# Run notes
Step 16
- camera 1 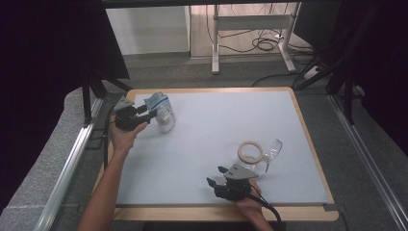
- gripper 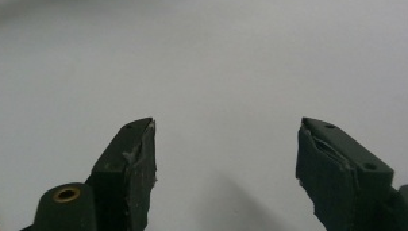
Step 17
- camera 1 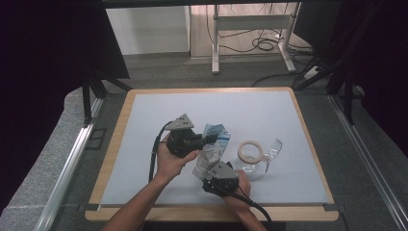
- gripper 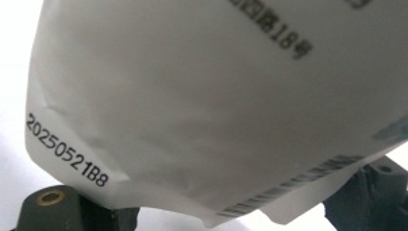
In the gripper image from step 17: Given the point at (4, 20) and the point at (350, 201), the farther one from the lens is the point at (4, 20).
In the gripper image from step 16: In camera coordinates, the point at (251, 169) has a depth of 15 cm.
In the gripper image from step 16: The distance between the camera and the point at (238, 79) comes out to 20 cm.
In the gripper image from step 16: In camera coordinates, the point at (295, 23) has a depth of 25 cm.
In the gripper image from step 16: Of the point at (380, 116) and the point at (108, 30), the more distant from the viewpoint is the point at (108, 30).
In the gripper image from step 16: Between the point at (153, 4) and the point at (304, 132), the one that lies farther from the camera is the point at (153, 4).
